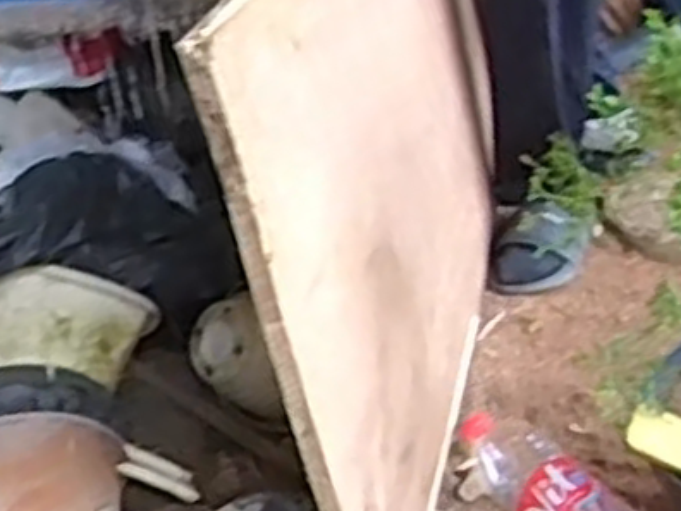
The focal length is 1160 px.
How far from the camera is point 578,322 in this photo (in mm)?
1583

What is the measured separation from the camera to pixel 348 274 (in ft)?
3.47

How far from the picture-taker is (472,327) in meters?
1.54

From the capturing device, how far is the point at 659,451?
105.6 cm

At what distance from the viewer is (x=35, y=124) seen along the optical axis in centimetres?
181.0

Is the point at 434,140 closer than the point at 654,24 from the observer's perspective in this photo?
No

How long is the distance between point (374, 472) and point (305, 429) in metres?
0.15

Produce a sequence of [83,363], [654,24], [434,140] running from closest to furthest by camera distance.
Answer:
[654,24], [83,363], [434,140]

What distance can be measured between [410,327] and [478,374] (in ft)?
0.94

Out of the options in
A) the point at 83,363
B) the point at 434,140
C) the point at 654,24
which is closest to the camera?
the point at 654,24

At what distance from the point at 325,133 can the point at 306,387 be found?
248 mm

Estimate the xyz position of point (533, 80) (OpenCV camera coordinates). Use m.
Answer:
(0.272, -0.246, 1.613)

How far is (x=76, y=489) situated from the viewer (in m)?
1.17

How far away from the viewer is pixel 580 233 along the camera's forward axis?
1.72m

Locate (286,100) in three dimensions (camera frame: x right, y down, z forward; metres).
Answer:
(-0.043, -0.125, 0.940)

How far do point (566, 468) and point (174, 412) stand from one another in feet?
1.59

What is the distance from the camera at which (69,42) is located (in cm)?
168.8

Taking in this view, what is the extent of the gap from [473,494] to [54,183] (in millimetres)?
572

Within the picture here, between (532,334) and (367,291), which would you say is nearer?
(367,291)

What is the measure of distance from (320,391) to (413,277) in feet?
1.18

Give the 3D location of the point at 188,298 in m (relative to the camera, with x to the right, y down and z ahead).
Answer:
(-0.178, 0.051, 1.383)

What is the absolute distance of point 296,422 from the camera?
92.5 centimetres
